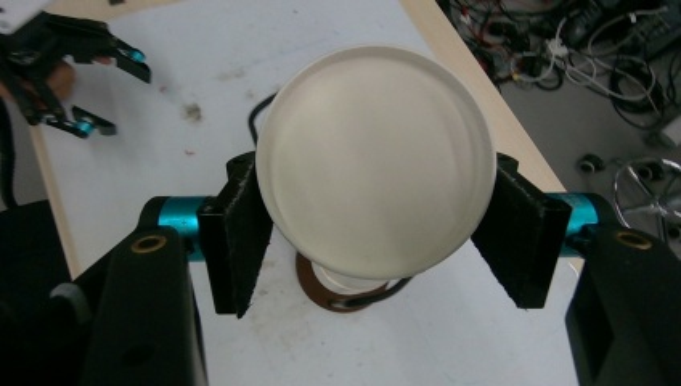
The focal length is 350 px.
How far off is the point at (201, 280) from whoever took this picture in metres? A rough figure will do. Return JSON.
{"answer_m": 0.38}
For this image, determine the depth of the point at (447, 354). (in metres) A rough figure will do. Return JSON.
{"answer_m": 0.38}
What distance separates the point at (532, 60) from the camera in metres? A rough figure will do. Return JSON.
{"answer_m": 1.34}
how far away is the point at (331, 213) from the camera in this shot
(in metres) A rough figure will do. Return JSON.
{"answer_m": 0.09}
Let me check the distance from the point at (580, 209) to the point at (201, 280). (in metres) A rough figure will do. Return JSON.
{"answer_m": 0.37}
